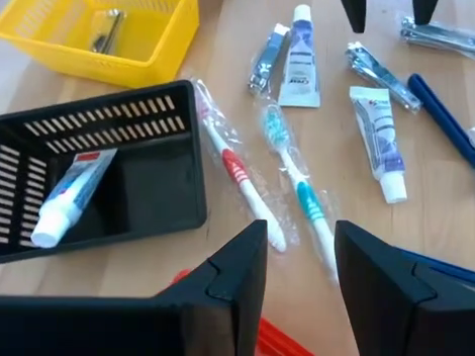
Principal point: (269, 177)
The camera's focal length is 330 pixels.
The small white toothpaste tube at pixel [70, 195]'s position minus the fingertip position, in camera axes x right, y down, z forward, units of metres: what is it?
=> -0.147, -0.006, 0.113
